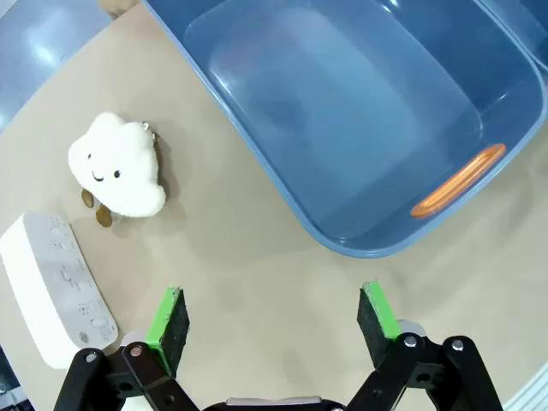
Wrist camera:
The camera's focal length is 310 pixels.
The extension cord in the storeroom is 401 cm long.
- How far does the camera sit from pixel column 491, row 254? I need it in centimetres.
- 22.3 centimetres.
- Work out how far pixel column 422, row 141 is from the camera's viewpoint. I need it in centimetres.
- 23.3 centimetres.
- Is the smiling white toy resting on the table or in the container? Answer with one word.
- Table
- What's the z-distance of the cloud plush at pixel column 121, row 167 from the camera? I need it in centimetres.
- 22.2 centimetres.
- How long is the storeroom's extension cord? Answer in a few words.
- 401 cm
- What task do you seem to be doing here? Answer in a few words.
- Probably tidying items into a bin
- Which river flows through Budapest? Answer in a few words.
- The Danube
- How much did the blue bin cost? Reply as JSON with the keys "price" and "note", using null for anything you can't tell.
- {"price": null, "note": "I can't tell the price from a photo"}
